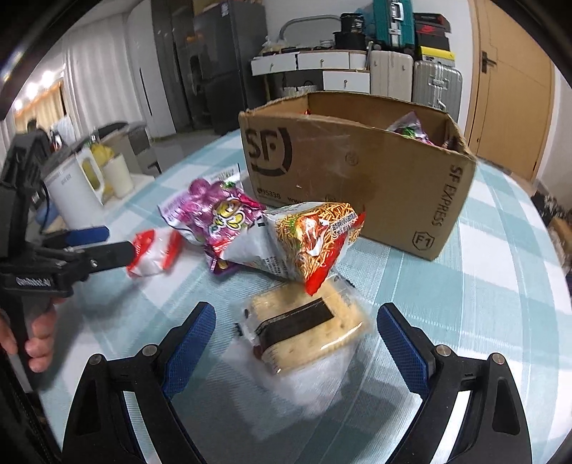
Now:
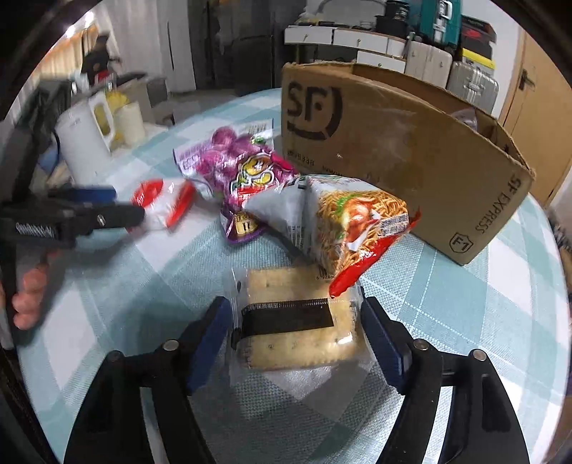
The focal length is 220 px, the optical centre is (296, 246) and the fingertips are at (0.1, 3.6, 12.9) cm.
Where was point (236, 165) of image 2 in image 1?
[210, 212]
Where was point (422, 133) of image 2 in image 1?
[361, 151]
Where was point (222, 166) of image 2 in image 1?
[199, 214]
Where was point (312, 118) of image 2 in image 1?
[270, 157]
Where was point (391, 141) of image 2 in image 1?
[337, 164]
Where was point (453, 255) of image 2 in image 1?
[420, 253]
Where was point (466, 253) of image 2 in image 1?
[431, 248]
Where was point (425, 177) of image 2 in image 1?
[375, 188]
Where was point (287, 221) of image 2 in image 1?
[260, 256]
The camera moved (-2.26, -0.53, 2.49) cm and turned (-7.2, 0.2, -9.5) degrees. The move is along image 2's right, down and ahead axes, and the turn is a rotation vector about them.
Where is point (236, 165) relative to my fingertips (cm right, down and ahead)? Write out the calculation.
Same point in image 1: (210, 212)
Lens distortion: small
Corrected for the turn = (210, 212) rotated by (7.2, -0.2, 9.5) degrees = (216, 169)
Shift in x = 216 - 236 = -20 px
Pixels from centre = 216 - 296 = -80 px
Depth = (focal length × move right - pixels from centre × move ahead) / shift = (220 × (-2.26) - (-80) × 2.49) / (-20) = (-497.2 - (-199.2)) / (-20) = -298 / (-20) = 14.9 cm
Right of the camera ≈ -4.4 cm
Down from the camera ≈ -5.9 cm
Offset = (right, down, depth) - fingertips = (-4.4, -5.9, 14.9) - (0.1, 3.6, 12.9) = (-4.5, -9.5, 2.0) cm
Would the fingertips close on that exact spot? no
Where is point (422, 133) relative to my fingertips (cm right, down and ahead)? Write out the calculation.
Same point in image 1: (361, 151)
Lens distortion: too large to triangulate
Depth by eye ≈ 11.2 cm
Right of the camera ≈ 8.3 cm
Down from the camera ≈ -7.4 cm
Offset = (right, down, depth) - fingertips = (8.3, -7.4, 11.2) - (0.1, 3.6, 12.9) = (8.2, -11.0, -1.7) cm
Would the fingertips close on that exact spot? no
